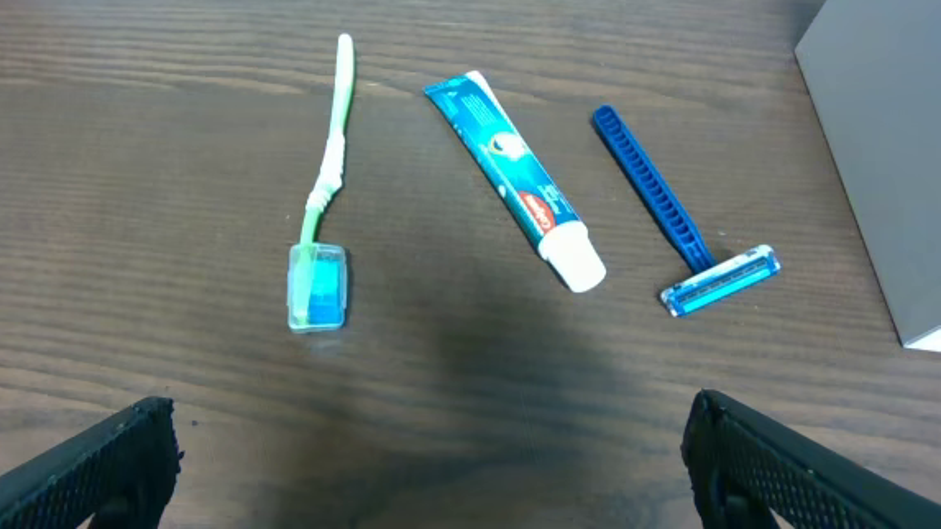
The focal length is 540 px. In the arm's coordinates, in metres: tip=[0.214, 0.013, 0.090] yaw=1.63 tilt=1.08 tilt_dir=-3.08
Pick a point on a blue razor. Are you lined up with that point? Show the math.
Blue razor: pixel (720, 280)
Spot straight below the gripper: (416, 513)
Gap right in the image ≈ 0.122 m
Gap up in the image ≈ 0.082 m
Image right, in the arm's axes = (cos(yaw), sin(yaw)) = (cos(1.63), sin(1.63)) = (-0.059, 0.998)
Image up, in the arm's axes = (-sin(yaw), cos(yaw)) = (-0.998, -0.059)
Move = gap right · image right + gap up · image up = 0.122 · (-0.059, 0.998) + 0.082 · (-0.998, -0.059) = (-0.089, 0.117) m
New position = tip + move = (0.214, 0.013) + (-0.089, 0.117) = (0.125, 0.130) m
Length of the move = √((-0.089)² + 0.117²) = 0.147 m
Lined up (within 0.02 m)? 0.147 ≥ 0.02, so no
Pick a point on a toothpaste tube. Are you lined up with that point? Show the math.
Toothpaste tube: pixel (552, 225)
Spot straight below the gripper: (416, 513)
Gap right in the image ≈ 0.056 m
Gap up in the image ≈ 0.104 m
Image right, in the arm's axes = (cos(yaw), sin(yaw)) = (cos(1.63), sin(1.63)) = (-0.059, 0.998)
Image up, in the arm's axes = (-sin(yaw), cos(yaw)) = (-0.998, -0.059)
Move = gap right · image right + gap up · image up = 0.056 · (-0.059, 0.998) + 0.104 · (-0.998, -0.059) = (-0.107, 0.050) m
New position = tip + move = (0.214, 0.013) + (-0.107, 0.050) = (0.107, 0.063) m
Length of the move = √((-0.107)² + 0.050²) = 0.118 m
Lined up (within 0.02 m)? 0.118 ≥ 0.02, so no
